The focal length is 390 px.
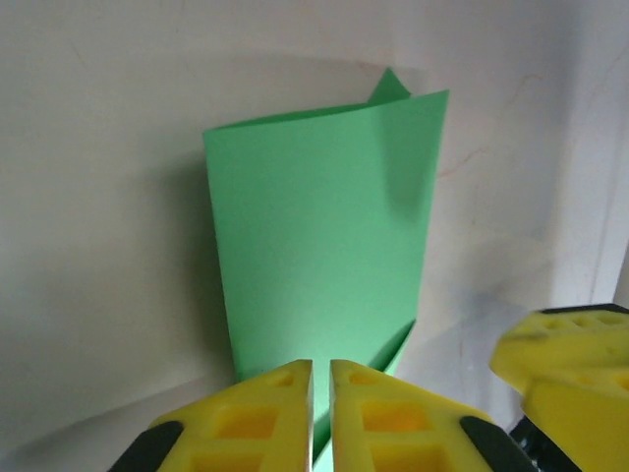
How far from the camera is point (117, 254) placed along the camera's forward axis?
0.268 feet

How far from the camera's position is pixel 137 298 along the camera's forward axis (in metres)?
0.087

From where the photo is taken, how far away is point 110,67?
0.239ft

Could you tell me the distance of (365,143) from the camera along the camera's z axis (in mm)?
118

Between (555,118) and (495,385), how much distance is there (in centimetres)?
18.3

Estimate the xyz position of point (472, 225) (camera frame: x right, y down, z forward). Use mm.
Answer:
(77, -5, 189)

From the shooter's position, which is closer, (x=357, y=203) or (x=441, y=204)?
(x=357, y=203)

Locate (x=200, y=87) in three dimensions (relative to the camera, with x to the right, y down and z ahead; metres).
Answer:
(-0.025, -0.033, 0.085)

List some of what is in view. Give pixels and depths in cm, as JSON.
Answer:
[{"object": "paper", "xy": [324, 236], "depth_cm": 11.4}]

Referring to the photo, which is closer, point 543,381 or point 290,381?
point 290,381

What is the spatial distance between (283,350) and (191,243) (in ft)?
0.140

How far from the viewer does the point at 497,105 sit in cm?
17.8

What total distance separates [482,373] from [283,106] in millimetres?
225

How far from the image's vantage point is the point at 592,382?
0.388ft

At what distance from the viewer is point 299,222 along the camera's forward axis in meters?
0.106

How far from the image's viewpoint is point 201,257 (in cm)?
9.5

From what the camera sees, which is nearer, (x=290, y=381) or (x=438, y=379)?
(x=290, y=381)

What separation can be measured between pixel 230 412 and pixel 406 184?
9.7cm
